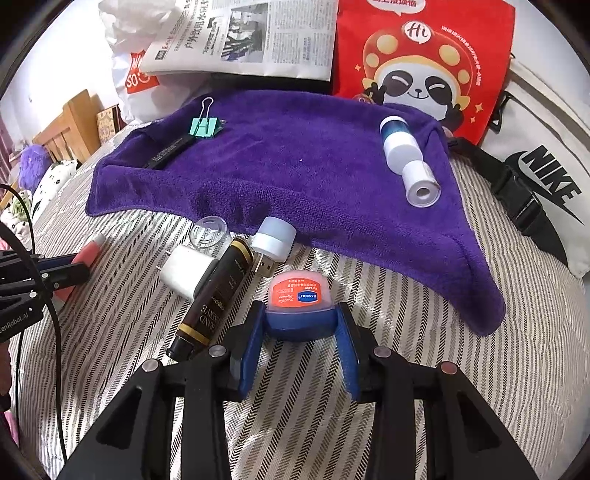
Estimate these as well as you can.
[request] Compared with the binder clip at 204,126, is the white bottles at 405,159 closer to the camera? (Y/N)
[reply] Y
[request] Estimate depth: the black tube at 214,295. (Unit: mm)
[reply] 110 mm
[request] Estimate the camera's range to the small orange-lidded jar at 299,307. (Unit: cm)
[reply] 10.9 cm
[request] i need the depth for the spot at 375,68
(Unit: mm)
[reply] 205 mm
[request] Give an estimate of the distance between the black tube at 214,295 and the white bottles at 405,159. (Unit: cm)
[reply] 18.7 cm
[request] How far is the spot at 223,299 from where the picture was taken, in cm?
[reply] 11.6 cm
